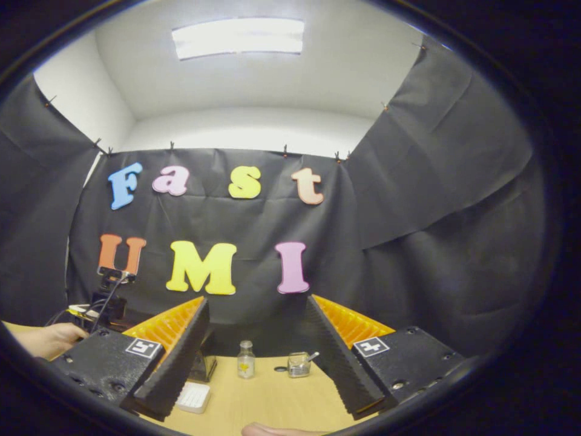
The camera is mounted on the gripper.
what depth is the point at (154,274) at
74.4 cm
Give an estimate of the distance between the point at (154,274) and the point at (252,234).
55.9 cm
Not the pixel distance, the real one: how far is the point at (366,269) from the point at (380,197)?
40.8 cm
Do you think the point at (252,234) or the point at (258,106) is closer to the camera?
the point at (252,234)
